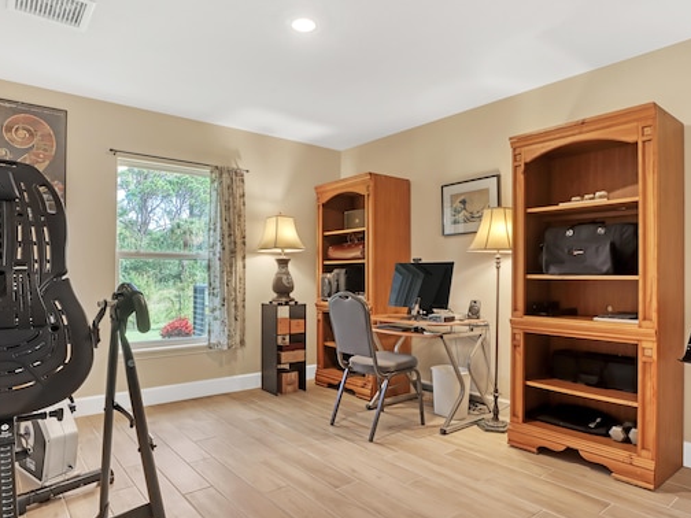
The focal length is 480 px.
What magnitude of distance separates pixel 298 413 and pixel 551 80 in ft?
10.6

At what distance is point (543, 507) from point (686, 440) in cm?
118

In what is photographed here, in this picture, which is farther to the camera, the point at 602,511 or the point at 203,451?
the point at 203,451

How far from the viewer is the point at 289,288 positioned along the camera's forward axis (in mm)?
4616

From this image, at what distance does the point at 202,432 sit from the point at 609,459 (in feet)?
8.63

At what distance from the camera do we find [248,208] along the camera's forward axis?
4785mm

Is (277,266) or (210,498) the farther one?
(277,266)

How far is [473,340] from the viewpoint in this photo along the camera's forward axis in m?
4.00

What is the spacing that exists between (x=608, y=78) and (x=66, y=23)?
3.42m

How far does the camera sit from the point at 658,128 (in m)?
2.56

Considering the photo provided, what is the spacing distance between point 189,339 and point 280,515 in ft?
8.32

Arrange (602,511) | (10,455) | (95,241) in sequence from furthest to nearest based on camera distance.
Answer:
1. (95,241)
2. (602,511)
3. (10,455)

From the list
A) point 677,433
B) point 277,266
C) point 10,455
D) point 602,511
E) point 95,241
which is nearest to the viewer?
point 10,455

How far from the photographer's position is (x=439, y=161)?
4.37m

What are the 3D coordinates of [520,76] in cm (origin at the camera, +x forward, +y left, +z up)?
(342, -126, 132)

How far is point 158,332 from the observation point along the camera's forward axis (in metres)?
4.33

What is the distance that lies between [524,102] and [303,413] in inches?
120

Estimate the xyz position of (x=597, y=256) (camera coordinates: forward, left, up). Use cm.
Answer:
(283, -151, 1)

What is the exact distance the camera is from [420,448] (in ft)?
10.1

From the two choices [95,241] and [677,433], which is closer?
[677,433]

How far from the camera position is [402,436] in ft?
10.9

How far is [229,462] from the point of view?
2.87 m

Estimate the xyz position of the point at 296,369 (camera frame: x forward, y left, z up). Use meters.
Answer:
(4.56, 0.46, -1.06)
